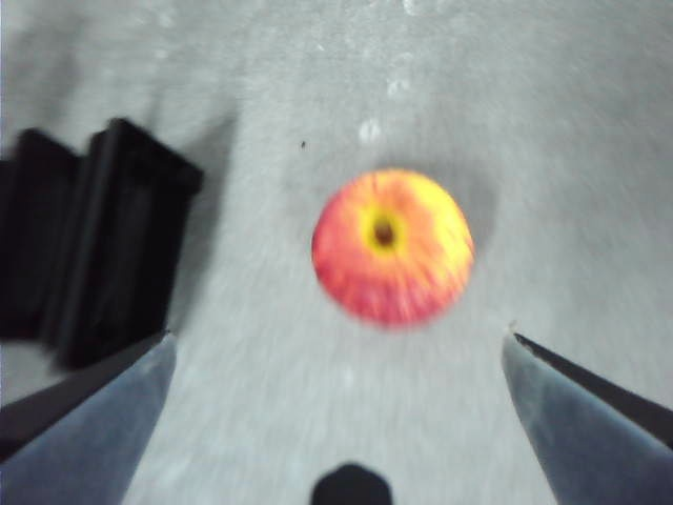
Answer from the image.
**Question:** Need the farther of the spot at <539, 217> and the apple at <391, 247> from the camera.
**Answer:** The spot at <539, 217>

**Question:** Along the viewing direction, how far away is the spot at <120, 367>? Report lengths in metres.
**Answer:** 0.10 m

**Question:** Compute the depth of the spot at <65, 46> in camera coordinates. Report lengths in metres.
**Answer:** 0.34 m

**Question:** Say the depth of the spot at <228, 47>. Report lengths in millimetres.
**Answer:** 311 mm

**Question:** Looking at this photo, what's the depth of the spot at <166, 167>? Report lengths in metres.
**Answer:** 0.26 m

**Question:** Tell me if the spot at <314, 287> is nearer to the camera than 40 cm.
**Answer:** Yep

